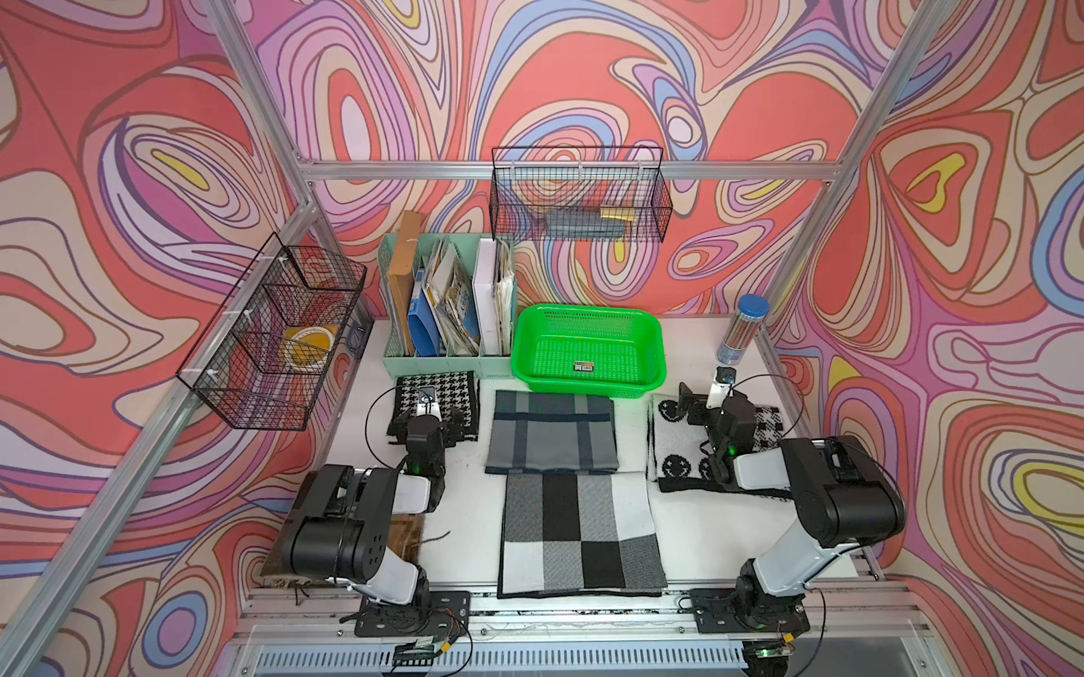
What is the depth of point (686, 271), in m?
1.151
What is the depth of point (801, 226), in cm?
103.6
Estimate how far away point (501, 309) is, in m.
0.997
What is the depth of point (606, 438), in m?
0.958
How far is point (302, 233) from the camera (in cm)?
88.5
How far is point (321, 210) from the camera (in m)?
0.973
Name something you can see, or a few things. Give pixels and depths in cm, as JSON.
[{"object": "grey navy plaid scarf", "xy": [545, 432], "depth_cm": 96.6}, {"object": "green plastic basket", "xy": [564, 351], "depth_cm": 114.3}, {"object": "white papers stack", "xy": [493, 275], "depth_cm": 95.2}, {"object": "brown cardboard folder", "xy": [404, 269], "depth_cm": 85.7}, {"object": "mint green file organizer", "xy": [447, 302], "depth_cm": 95.4}, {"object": "magazines in organizer", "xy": [451, 292], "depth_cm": 98.2}]
